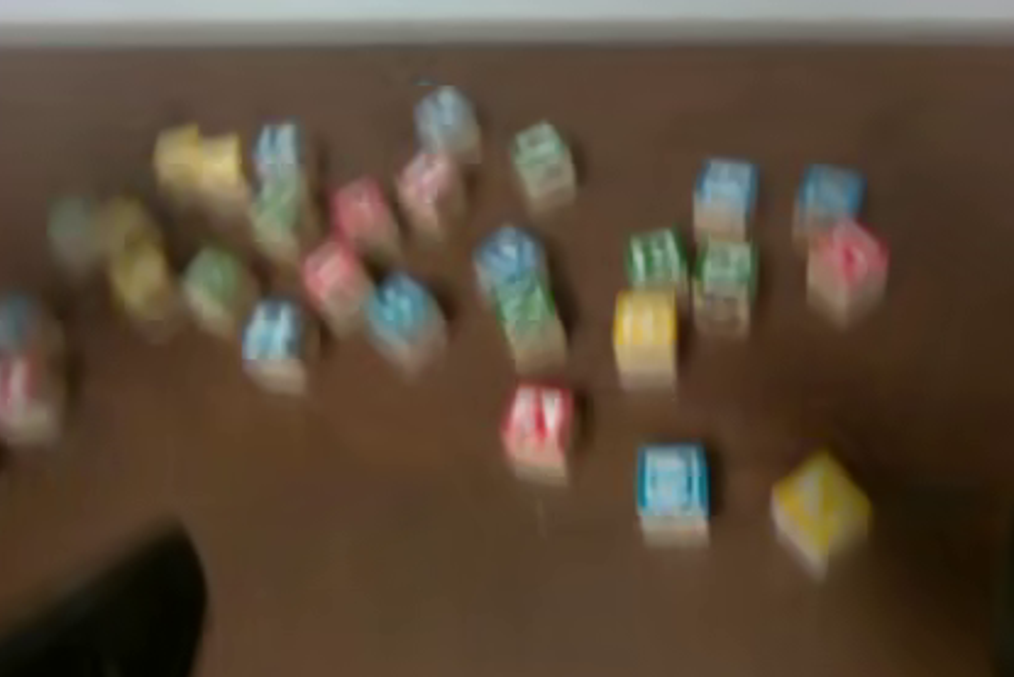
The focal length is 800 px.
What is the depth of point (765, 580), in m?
0.350
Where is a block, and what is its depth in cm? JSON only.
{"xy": [819, 499], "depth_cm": 33.6}
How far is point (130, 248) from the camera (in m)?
0.507
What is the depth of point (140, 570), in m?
0.083
